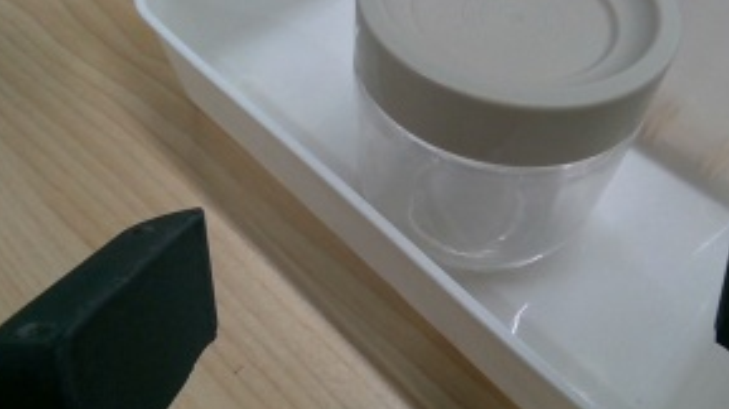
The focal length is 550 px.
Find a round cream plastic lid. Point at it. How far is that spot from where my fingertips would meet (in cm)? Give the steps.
Where the fingertips would meet: pixel (458, 231), depth: about 11.2 cm
Round cream plastic lid: pixel (518, 18), depth: about 13.6 cm
Forward = object depth - fingertip depth = 13.6 - 11.2 = 2.4 cm
Right of the fingertips: about 1.7 cm
Down from the fingertips: about -5.1 cm
Distance = sqrt(forward^2 + right^2 + down^2) = sqrt(2.4^2 + 1.7^2 + (-5.1)^2) = 5.9 cm
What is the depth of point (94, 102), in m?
0.229
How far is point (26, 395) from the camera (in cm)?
5.7
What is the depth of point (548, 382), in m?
0.119
